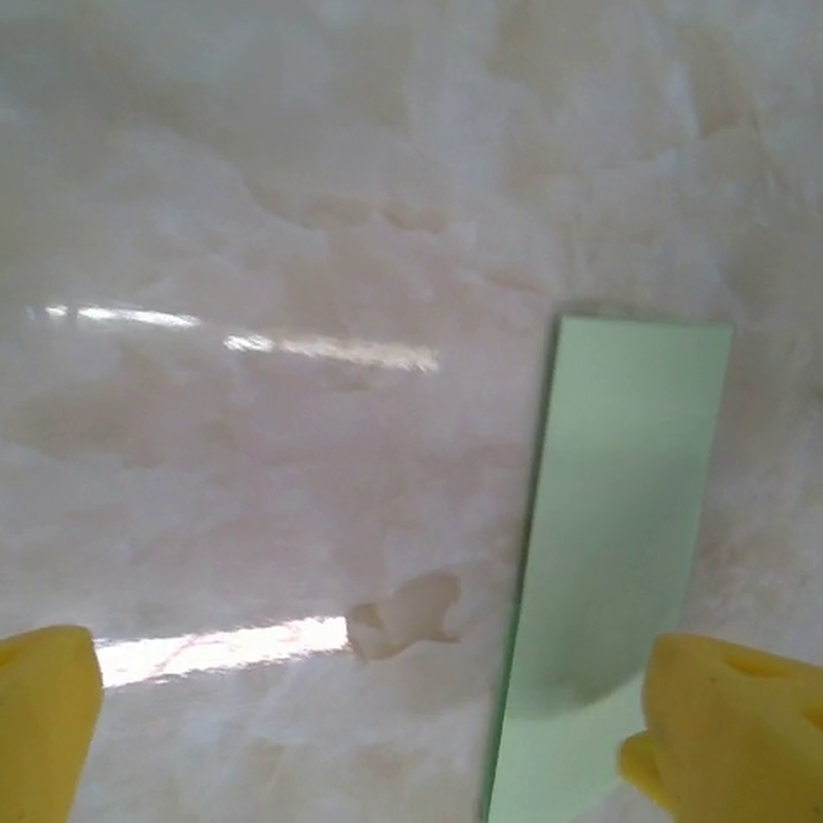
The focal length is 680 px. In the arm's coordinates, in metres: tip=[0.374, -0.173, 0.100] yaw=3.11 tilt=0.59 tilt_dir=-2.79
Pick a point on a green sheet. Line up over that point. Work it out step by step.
Green sheet: at (636, 386)
Spot straight below the gripper: (187, 485)
Gap right in the image: about 0.156 m
Gap up in the image: about 0.010 m
Image right, in the arm's axes = (cos(yaw), sin(yaw)) = (cos(3.11), sin(3.11)) = (-1.000, 0.032)
Image up, in the arm's axes = (-sin(yaw), cos(yaw)) = (-0.032, -1.000)
Move = gap right * image right + gap up * image up = 0.156 * (-1.000, 0.032) + 0.010 * (-0.032, -1.000) = (-0.156, -0.005) m
New position = tip + move = (0.374, -0.173) + (-0.156, -0.005) = (0.218, -0.178) m
Length of the move = sqrt((-0.156)^2 + (-0.005)^2) = 0.156 m
Lined up already (within 0.02 m)? 0.156 >= 0.02, so no
